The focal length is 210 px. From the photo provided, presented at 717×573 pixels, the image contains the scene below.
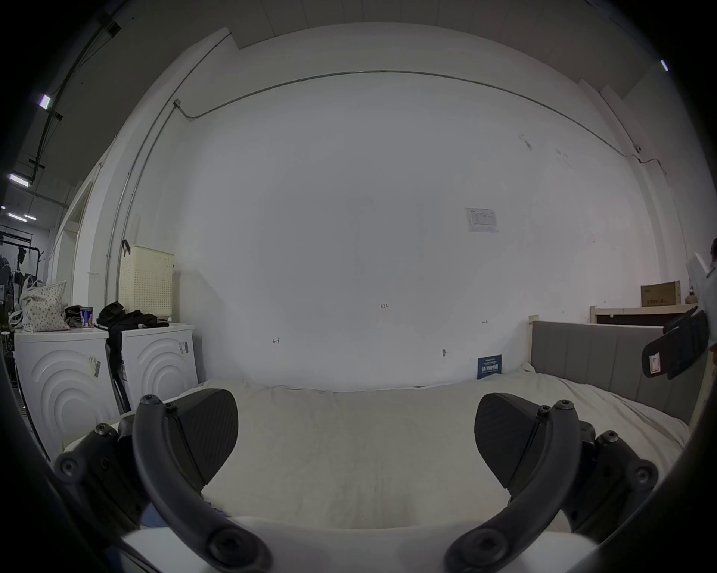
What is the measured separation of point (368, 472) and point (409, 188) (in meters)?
1.403

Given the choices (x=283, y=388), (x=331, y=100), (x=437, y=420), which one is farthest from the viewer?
(x=331, y=100)

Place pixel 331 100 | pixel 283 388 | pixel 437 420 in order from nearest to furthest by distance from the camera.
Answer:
1. pixel 437 420
2. pixel 283 388
3. pixel 331 100

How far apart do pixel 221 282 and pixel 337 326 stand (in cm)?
85.8

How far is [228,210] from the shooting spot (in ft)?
4.246

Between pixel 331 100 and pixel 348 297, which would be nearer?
pixel 348 297

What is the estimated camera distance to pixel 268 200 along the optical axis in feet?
4.181

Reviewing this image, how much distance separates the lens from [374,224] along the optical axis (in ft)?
3.978

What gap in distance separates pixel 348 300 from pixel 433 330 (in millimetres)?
510

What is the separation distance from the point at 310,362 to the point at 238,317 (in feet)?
1.820

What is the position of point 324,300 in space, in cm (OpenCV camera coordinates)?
(-19.6, 7.4, 119.3)

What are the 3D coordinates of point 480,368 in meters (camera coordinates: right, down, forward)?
(0.731, 0.485, 1.091)

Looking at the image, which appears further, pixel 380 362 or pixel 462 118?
pixel 462 118

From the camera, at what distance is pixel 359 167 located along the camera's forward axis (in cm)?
125.1

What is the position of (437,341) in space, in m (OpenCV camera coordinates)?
(0.444, 0.303, 1.131)

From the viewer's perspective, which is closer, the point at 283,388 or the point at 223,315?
the point at 283,388

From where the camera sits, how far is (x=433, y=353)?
1.125 m

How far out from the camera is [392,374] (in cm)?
112.8

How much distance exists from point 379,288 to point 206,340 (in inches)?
49.10

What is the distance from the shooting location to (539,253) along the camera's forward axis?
1124 mm

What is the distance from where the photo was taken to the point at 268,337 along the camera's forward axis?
1196mm

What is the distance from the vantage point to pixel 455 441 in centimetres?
52.1

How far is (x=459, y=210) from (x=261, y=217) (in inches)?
50.15
